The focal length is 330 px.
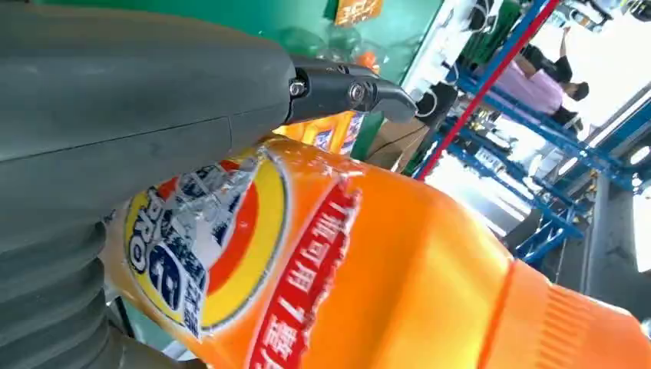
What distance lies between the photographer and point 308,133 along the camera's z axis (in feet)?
1.73
